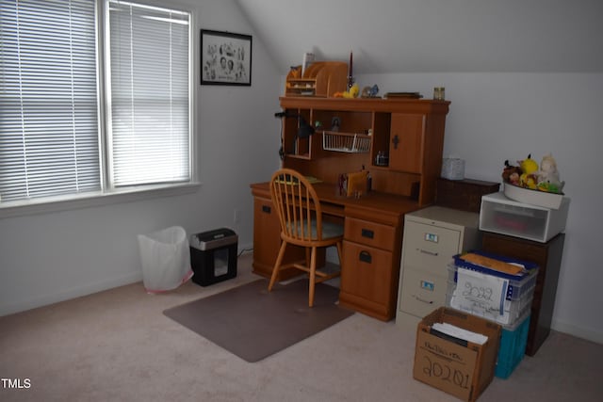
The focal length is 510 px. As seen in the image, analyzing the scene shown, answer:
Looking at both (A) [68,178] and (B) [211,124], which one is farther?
(B) [211,124]

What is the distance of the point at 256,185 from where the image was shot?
394cm

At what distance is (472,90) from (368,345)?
1.80 meters

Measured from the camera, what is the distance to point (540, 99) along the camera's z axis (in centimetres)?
316

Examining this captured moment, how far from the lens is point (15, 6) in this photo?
2955 mm

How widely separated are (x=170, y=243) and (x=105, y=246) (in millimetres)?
450

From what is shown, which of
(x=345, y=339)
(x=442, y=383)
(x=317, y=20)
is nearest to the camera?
(x=442, y=383)

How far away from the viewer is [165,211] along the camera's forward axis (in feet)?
12.9

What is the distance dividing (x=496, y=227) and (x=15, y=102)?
2.90 meters

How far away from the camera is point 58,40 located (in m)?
3.15

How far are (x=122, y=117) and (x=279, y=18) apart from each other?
4.60ft

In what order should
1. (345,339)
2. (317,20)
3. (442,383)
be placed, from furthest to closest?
(317,20) > (345,339) > (442,383)

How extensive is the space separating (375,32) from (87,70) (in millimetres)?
1929

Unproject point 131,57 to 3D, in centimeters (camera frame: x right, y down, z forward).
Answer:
(-117, -98, 353)

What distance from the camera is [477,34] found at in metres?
3.09

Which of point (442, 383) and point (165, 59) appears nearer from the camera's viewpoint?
point (442, 383)

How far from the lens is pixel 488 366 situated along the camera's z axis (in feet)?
8.44

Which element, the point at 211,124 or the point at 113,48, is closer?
the point at 113,48

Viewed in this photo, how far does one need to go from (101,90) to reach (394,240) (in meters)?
2.14

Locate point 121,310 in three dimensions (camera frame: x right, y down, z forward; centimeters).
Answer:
(-116, 70, 331)

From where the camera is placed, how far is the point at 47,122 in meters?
3.18

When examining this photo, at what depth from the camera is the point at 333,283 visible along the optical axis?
3908mm

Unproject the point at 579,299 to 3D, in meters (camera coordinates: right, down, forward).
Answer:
(1.72, 0.61, 3.17)
